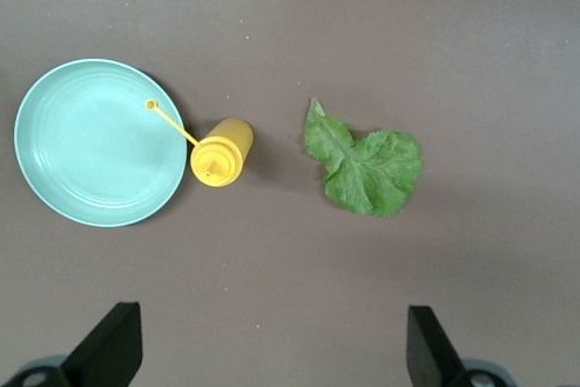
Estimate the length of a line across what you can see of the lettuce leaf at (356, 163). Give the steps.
Actual size ≈ 14.2 cm
Opposite edges: (307, 145), (413, 185)
Size in pixels = sqrt((413 - 307)^2 + (185 - 145)^2) = 113 px
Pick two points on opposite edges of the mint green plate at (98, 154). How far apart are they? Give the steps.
Actual size ≈ 19.7 cm
Opposite edges: (100, 60), (100, 226)
Size in pixels = 226 - 60 = 166 px
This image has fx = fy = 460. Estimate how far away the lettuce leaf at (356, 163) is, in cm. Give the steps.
Distance from the camera = focal length * actual size / size in pixels = 460 * 14.2 / 113 = 57.8 cm
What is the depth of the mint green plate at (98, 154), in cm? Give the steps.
Distance from the camera = focal length * actual size / size in pixels = 460 * 19.7 / 166 = 54.6 cm
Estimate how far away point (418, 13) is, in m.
0.535
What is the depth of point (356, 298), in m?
0.601
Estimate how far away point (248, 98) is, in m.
0.548
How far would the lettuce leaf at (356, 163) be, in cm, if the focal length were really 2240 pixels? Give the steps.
Distance from the camera = focal length * actual size / size in pixels = 2240 * 14.2 / 113 = 281.5 cm
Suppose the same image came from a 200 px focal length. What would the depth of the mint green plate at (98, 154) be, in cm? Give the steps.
Distance from the camera = focal length * actual size / size in pixels = 200 * 19.7 / 166 = 23.7 cm
